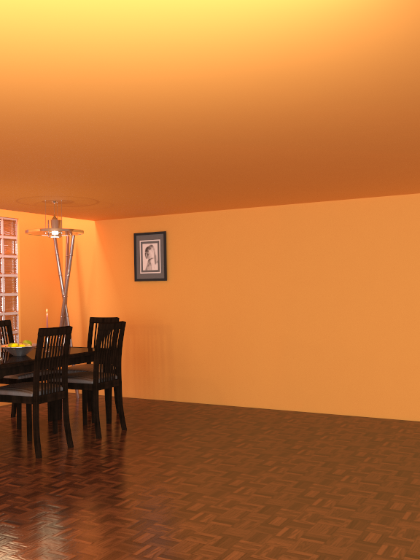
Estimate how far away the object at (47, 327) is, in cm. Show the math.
Edge pixels: (46, 309), (47, 341)
Actual span ≈ 24.4 cm
Span in pixels = √((47 - 46)² + (341 - 309)²) = 32 px
Focal length ≈ 650 px
Depth = focal length · actual span / span in pixels = 650 · 24.4 / 32 = 495.6 cm
